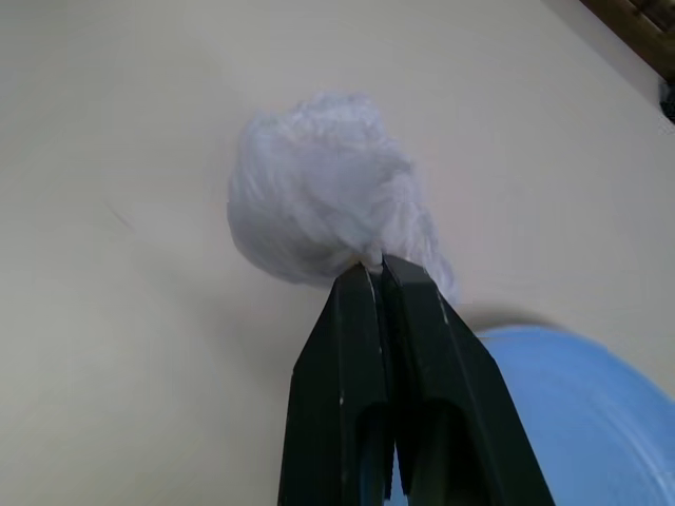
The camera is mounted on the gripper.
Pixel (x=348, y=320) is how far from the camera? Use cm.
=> 7 centimeters
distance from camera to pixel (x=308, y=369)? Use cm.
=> 6 centimeters
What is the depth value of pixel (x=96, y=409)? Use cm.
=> 15 centimeters
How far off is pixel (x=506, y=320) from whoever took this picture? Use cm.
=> 23 centimeters
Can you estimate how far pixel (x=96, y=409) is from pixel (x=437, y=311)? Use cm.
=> 14 centimeters
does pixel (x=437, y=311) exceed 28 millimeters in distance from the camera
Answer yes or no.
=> Yes
